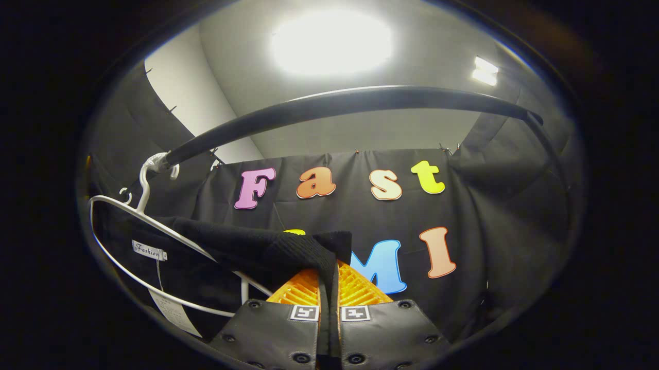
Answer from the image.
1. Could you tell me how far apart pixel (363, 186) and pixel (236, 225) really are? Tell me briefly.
The direct distance between pixel (363, 186) and pixel (236, 225) works out to 76.5 cm.
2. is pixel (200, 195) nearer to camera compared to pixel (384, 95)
no
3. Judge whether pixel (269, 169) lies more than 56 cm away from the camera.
yes
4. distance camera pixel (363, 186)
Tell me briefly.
In this image, the depth of pixel (363, 186) is roughly 89.8 cm.
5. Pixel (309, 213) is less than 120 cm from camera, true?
yes
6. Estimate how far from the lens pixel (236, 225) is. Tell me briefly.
The camera sees pixel (236, 225) at a depth of 80.0 cm.
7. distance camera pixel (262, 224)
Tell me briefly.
Seen from the camera, pixel (262, 224) lies at a depth of 80.5 cm.
